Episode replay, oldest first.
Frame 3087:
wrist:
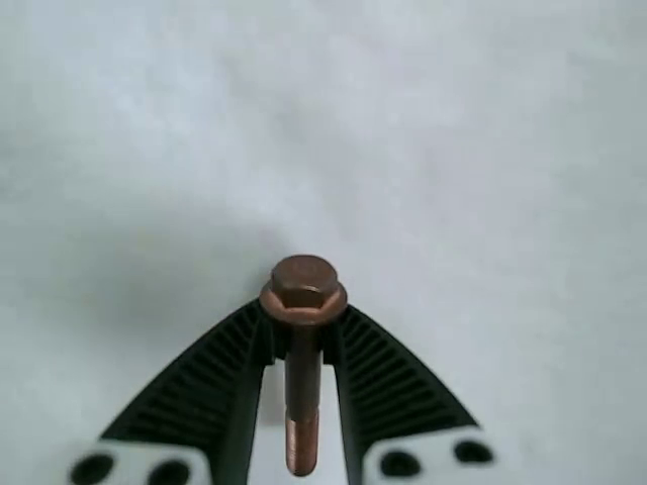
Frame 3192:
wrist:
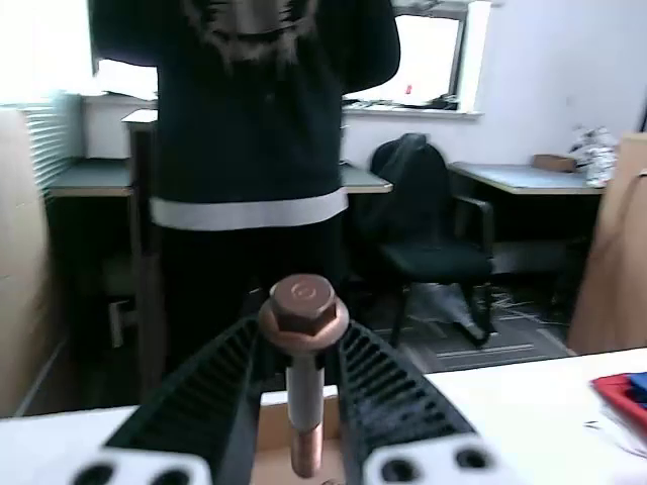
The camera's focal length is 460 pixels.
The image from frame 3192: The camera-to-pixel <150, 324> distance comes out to 112 centimeters.
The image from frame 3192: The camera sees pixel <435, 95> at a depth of 214 centimeters.
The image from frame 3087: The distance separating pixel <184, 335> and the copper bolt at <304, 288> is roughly 5 centimeters.
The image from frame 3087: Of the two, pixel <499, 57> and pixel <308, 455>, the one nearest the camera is pixel <499, 57>.
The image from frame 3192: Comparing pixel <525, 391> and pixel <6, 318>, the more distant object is pixel <6, 318>.
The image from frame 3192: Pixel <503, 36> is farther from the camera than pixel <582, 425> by 160 centimeters.
